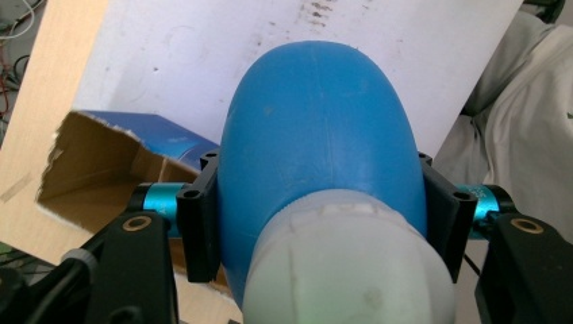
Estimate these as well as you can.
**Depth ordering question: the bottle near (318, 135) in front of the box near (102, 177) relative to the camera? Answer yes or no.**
Yes.

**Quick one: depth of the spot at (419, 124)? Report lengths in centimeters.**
Approximately 41.3 cm.

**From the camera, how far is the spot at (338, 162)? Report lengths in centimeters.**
Approximately 7.8 cm.

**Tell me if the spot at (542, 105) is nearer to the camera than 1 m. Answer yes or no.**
Yes.

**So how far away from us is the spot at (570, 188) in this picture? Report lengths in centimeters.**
Approximately 41.7 cm.

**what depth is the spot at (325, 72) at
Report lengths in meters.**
Approximately 0.089 m.

